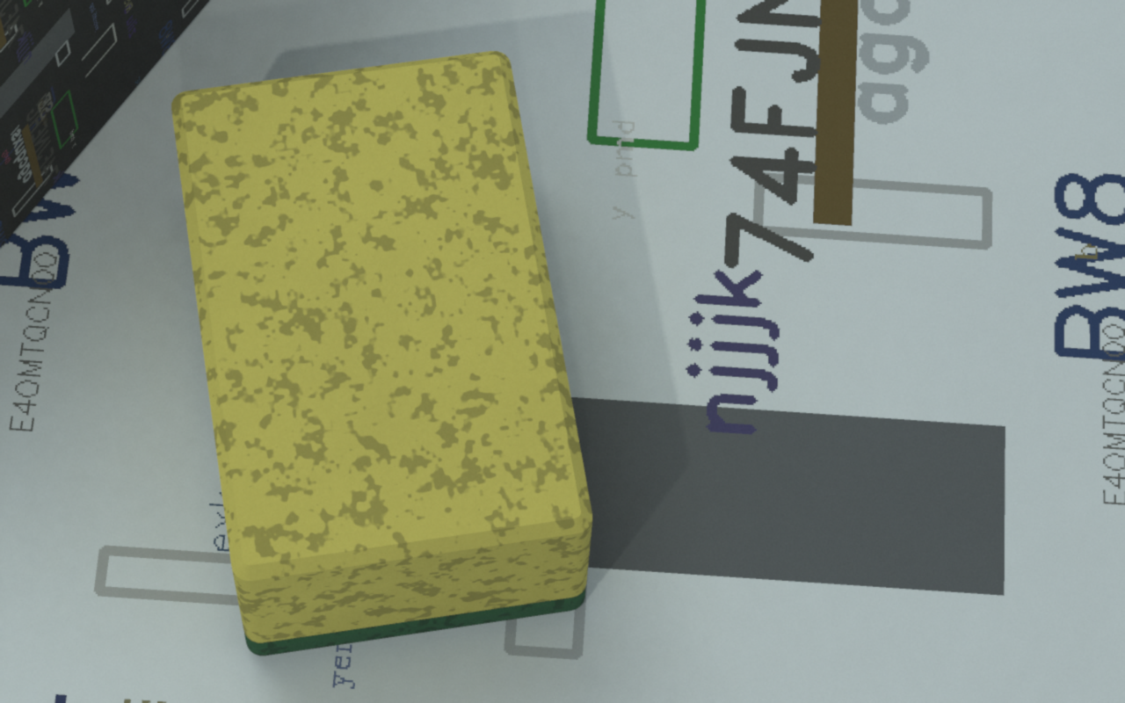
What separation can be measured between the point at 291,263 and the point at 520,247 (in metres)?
0.039

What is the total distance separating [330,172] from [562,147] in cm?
6.4

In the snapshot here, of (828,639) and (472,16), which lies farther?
(472,16)

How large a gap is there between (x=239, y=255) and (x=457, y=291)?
0.038m

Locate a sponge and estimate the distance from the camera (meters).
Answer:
(381,353), 0.552 meters

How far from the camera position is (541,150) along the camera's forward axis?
2.018 feet

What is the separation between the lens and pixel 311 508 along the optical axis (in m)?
0.540

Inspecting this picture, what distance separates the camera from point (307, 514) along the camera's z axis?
1.771 feet

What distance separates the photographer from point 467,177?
22.30 inches

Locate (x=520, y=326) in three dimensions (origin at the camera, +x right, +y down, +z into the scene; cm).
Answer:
(-0.7, -0.4, 55.5)

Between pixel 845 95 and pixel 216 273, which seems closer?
pixel 216 273

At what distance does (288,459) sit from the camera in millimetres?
544

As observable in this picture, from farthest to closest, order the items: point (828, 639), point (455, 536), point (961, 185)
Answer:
point (961, 185), point (828, 639), point (455, 536)

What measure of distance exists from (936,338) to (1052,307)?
0.023 meters

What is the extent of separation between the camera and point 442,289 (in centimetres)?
55.7

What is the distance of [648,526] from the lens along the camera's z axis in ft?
1.917

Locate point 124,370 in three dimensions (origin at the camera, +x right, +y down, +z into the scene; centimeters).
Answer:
(-8.0, 0.3, 59.4)

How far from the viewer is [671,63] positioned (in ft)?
2.046
